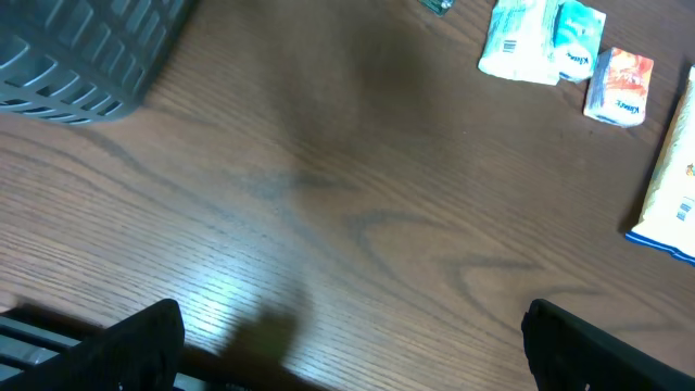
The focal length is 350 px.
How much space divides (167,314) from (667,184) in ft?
1.619

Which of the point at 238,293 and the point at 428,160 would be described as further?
the point at 428,160

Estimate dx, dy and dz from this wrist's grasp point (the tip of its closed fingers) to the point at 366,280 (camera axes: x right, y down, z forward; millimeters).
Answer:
(16, 48, 247)

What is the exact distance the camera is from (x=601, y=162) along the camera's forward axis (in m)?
0.396

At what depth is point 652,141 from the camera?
409mm

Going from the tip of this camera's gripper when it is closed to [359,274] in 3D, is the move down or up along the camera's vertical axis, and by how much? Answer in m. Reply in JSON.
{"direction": "down", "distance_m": 0.042}

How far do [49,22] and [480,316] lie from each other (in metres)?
0.394

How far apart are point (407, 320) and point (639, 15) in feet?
1.469

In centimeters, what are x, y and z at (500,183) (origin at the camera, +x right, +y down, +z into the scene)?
(15.8, -1.4, 37.3)

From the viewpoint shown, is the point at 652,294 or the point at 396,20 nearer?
the point at 396,20

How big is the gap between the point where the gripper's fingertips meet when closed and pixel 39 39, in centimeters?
18.7

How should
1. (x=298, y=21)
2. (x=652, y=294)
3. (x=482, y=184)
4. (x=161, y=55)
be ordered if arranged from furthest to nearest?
1. (x=652, y=294)
2. (x=482, y=184)
3. (x=298, y=21)
4. (x=161, y=55)

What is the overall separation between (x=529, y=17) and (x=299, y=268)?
1.114ft

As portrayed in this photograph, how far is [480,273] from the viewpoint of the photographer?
36.4cm

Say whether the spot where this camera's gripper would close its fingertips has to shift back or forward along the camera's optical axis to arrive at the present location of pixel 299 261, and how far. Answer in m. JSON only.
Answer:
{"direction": "forward", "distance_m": 0.237}

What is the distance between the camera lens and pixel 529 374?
1.206 feet

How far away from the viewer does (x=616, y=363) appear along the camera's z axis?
6.3 cm

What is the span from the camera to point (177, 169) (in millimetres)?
318

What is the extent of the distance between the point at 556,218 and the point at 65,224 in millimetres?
477

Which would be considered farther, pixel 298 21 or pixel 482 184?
pixel 482 184

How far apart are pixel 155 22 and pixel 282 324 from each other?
26.7 centimetres

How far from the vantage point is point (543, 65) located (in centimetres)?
35.7

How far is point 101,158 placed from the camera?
307 mm

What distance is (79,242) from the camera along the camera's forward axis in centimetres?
30.1

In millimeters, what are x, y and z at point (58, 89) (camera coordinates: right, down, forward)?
(-164, -60, 195)

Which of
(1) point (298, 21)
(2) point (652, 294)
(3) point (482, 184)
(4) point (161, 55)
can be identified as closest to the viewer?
(4) point (161, 55)

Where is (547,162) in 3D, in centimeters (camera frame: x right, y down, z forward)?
(21.6, -3.7, 38.4)
